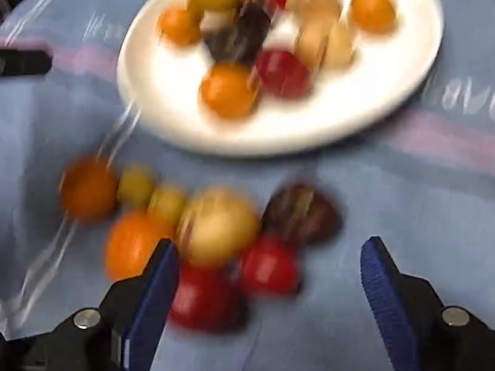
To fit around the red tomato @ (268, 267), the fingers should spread 3cm.
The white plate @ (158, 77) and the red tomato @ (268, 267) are 19cm apart.
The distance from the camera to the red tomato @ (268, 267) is 17cm.
